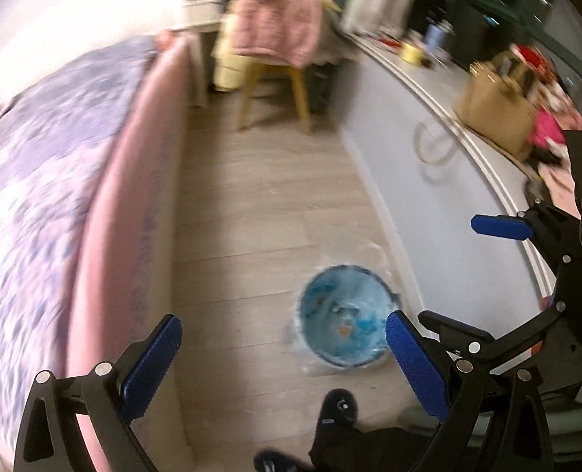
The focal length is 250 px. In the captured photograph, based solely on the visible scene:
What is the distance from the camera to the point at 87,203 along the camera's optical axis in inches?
16.32

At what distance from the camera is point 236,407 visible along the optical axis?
63.8cm

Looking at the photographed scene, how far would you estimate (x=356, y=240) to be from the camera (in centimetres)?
98.1

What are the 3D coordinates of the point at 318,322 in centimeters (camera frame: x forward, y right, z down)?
(66.8, 7.6, 23.9)

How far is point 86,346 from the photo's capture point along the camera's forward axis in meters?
0.28

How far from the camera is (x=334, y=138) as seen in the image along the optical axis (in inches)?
51.35

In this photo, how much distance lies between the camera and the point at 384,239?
99.7cm

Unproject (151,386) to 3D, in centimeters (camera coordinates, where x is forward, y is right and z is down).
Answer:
(7.2, -5.2, 5.7)

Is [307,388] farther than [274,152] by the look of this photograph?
No

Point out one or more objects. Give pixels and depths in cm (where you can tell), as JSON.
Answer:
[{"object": "white cabinet", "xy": [420, 192], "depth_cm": 76.2}, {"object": "wood floor", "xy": [253, 208], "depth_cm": 101.5}, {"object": "bed", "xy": [53, 176]}, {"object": "blue bin", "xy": [345, 314], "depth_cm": 69.3}]

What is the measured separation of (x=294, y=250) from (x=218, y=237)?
29.3 centimetres

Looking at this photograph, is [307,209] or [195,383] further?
[307,209]

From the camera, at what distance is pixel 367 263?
932 mm

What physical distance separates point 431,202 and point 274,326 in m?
0.65

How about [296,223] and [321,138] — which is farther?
[321,138]

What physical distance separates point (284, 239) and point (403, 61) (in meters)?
0.87

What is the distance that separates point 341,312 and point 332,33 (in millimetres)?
1155

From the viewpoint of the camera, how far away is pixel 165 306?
2.349 feet
